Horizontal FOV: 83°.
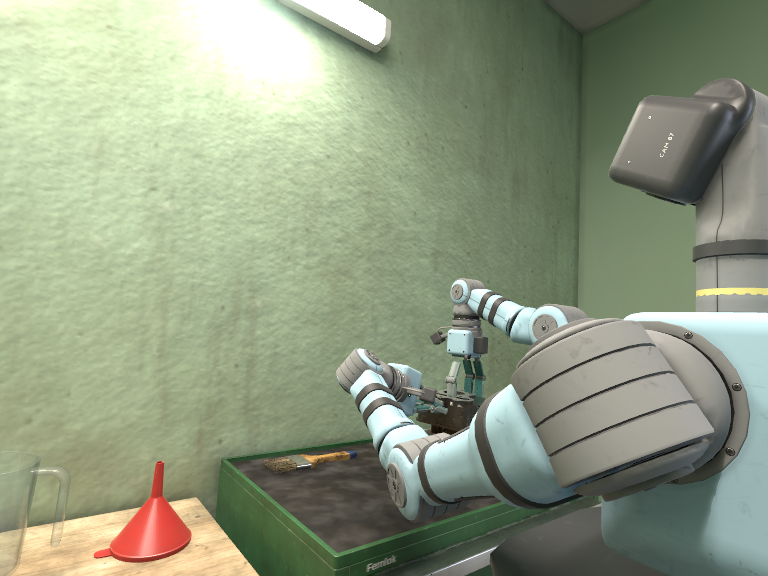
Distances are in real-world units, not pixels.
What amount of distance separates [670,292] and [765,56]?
0.805m

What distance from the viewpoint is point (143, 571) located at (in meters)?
0.616

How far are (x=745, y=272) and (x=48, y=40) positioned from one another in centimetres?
106.5

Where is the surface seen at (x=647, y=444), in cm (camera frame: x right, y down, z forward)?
(13.7, 8.1, 22.7)

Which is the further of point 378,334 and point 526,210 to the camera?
point 526,210

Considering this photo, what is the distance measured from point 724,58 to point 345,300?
1.555 metres

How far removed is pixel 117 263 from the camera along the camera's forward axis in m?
0.815

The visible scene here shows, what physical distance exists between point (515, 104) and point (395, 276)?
2.855 ft

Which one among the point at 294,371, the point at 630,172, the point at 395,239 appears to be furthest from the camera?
the point at 395,239

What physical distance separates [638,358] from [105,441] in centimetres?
88.2

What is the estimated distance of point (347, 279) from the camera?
1.127 metres

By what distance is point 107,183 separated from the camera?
81.0 cm

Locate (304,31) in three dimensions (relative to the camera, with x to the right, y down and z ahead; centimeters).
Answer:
(-19.6, -63.2, 107.6)

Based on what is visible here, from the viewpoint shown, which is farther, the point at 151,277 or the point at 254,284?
the point at 254,284

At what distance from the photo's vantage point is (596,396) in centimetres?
24.5

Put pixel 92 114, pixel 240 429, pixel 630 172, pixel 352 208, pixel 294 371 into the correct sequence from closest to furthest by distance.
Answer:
1. pixel 630 172
2. pixel 92 114
3. pixel 240 429
4. pixel 294 371
5. pixel 352 208

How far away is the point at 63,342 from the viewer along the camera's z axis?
0.762m

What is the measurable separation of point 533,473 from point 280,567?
55.0 cm

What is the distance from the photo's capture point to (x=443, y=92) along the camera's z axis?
1.372 meters

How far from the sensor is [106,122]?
0.813 m

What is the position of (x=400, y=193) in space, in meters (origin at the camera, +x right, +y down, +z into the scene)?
(0.047, -0.270, 1.248)

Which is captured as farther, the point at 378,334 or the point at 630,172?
the point at 378,334

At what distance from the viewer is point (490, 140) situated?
4.944 ft
